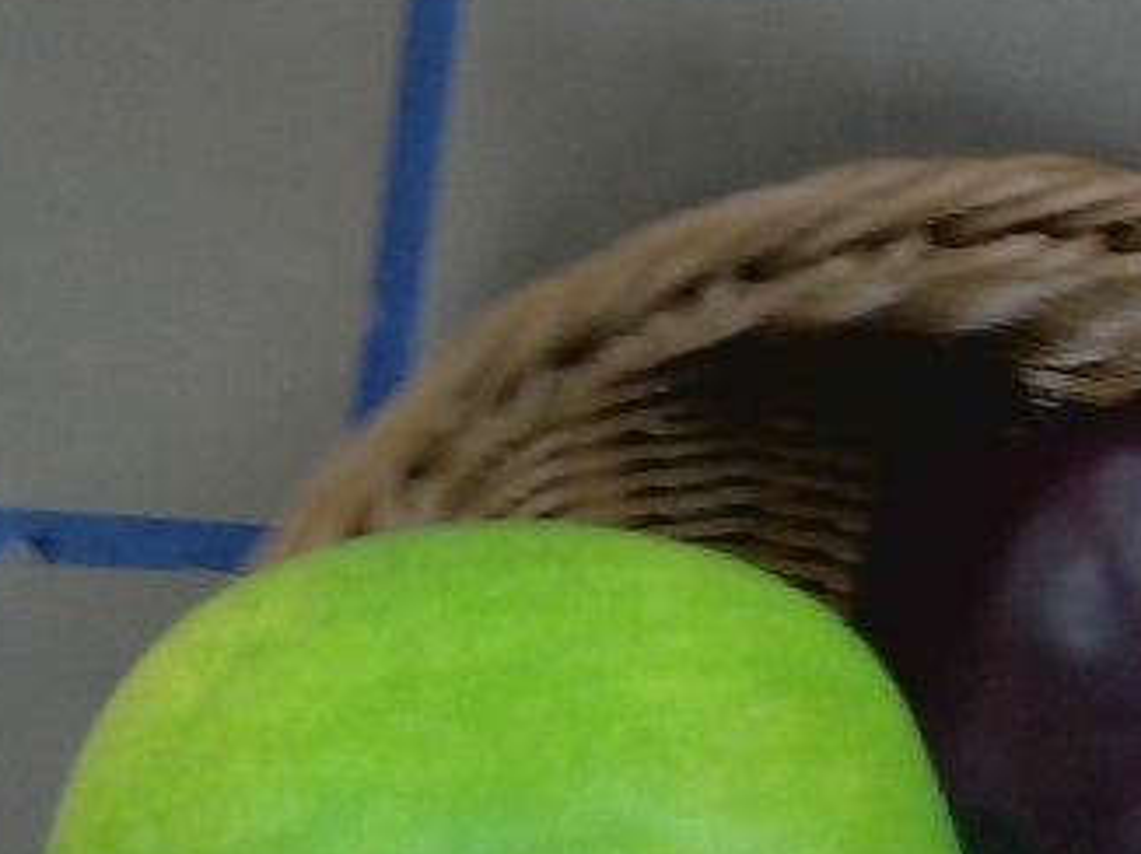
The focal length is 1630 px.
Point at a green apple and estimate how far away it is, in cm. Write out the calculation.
Pixel: (484, 824)
Edge pixels: (57, 824), (950, 824)
Size in the image = 950 - 57 = 893 px
Real size ≈ 7.9 cm
Distance = focal length * real size / size in the image = 1630 * 7.9 / 893 = 14.4 cm
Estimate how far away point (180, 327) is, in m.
0.288
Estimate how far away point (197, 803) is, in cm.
14.0
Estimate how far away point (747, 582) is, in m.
0.153
